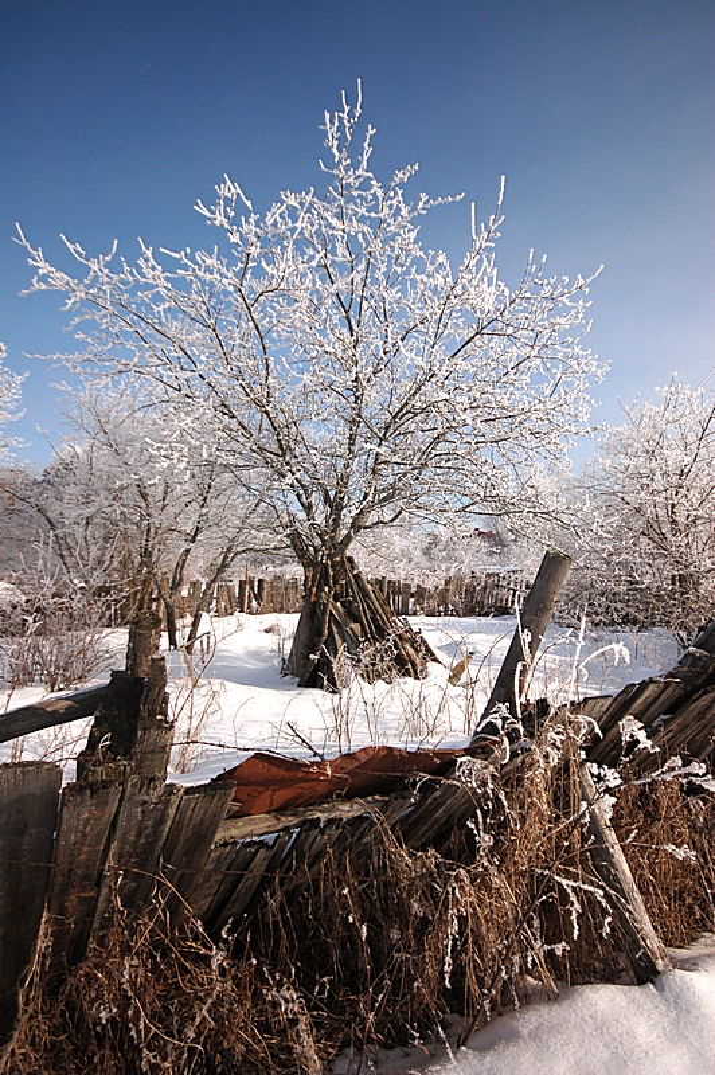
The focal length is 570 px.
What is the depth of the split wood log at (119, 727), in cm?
173.9
